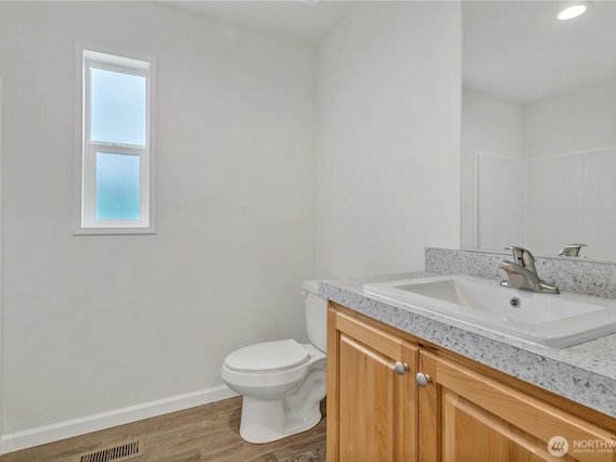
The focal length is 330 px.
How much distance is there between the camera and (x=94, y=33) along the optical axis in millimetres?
1794

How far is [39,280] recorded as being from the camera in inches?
66.3

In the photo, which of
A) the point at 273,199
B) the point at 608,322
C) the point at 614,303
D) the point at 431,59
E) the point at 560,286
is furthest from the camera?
the point at 273,199

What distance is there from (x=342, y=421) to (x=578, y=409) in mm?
734

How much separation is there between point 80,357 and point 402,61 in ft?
7.66

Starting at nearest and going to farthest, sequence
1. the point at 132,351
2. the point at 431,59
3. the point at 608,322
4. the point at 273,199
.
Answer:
the point at 608,322, the point at 431,59, the point at 132,351, the point at 273,199

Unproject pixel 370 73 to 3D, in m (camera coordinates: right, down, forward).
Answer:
(0.36, -0.92, 1.91)

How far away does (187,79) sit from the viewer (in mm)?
2019

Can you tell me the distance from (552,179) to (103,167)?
86.7 inches

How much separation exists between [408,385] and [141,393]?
1.74m

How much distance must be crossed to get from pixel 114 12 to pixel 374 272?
6.89 feet

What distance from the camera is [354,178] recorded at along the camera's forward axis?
204cm

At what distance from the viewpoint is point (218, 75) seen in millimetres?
2106

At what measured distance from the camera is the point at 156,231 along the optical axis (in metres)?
1.94

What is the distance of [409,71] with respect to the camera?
1643 millimetres

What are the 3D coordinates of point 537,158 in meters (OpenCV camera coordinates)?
(0.81, -0.26, 1.18)

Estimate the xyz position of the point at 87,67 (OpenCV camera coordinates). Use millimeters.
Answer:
(-1267, -935, 1845)

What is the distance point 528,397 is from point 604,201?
77 centimetres

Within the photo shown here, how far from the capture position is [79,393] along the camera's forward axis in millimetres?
1765

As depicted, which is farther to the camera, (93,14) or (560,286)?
(93,14)

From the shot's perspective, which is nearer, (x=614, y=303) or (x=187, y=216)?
(x=614, y=303)

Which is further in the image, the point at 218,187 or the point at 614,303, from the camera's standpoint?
the point at 218,187

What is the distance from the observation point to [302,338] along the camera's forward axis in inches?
94.3
